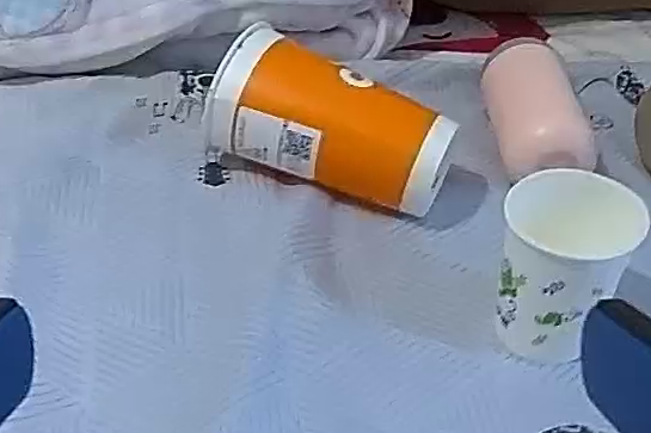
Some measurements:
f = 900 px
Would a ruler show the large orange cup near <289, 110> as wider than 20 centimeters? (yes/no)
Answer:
No
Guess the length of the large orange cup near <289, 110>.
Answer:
Looks like 13.8 centimeters.
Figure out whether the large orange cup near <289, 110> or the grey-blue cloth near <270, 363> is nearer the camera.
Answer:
The grey-blue cloth sits closer.
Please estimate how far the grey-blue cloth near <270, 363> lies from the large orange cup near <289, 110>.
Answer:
Just about 15.0 centimeters.
